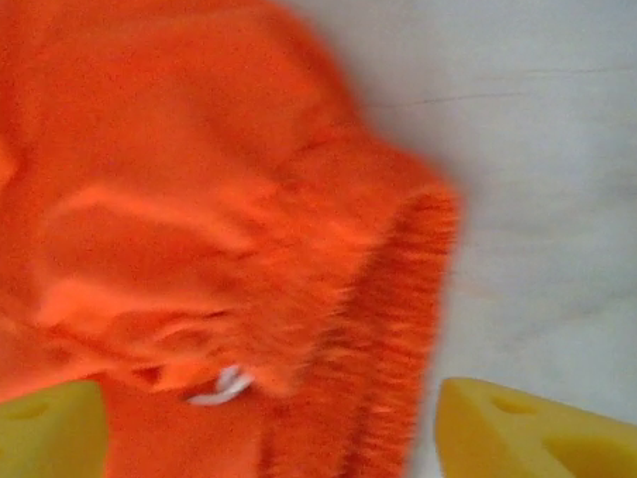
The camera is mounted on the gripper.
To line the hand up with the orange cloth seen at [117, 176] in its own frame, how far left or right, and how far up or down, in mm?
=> 64 millimeters left, 25 millimeters down
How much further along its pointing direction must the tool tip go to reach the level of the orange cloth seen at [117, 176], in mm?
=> 154 millimeters
